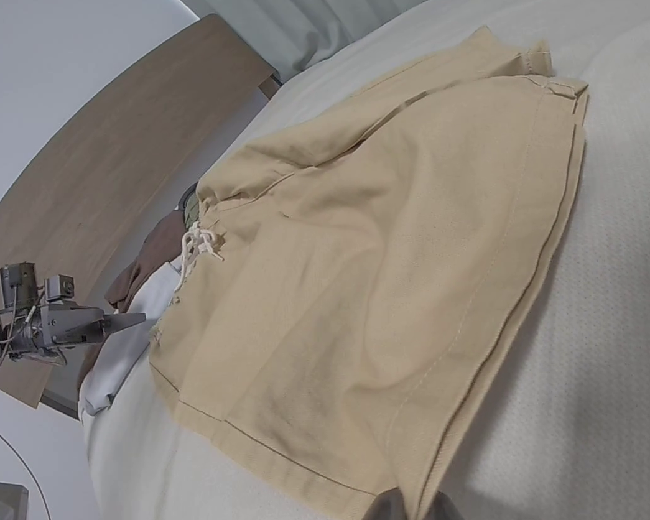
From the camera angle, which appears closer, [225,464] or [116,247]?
[225,464]

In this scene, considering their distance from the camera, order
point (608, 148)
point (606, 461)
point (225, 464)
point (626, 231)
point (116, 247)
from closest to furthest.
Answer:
point (606, 461) → point (626, 231) → point (608, 148) → point (225, 464) → point (116, 247)

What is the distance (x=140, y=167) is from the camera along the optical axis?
105.1cm

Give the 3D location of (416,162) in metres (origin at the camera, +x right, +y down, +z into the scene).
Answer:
(0.042, -0.048, 0.153)

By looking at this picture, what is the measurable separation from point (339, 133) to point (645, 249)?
0.210 metres

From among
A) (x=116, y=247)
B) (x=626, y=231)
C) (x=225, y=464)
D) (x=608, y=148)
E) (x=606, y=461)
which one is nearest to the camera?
(x=606, y=461)

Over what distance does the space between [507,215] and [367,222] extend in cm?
8.8

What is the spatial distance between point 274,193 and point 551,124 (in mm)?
241

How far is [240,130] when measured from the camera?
1.308m

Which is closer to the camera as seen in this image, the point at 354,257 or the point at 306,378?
the point at 306,378

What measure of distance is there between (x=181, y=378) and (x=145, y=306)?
0.893 ft

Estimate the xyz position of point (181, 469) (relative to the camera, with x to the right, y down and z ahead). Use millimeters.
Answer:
(-113, 143, 201)

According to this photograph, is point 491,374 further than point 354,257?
No

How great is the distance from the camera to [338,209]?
0.701 ft

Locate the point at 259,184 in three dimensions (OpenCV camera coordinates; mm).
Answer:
(-66, -75, 332)

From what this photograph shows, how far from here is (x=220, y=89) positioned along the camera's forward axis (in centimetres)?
125.6

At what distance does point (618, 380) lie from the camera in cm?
6.2

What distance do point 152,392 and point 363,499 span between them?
31.3 centimetres

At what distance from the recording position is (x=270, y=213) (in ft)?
0.958

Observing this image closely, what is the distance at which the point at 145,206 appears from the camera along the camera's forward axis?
1046 millimetres

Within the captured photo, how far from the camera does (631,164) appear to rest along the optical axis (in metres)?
0.096

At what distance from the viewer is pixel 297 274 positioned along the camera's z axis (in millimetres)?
204

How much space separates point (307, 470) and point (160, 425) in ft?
0.718
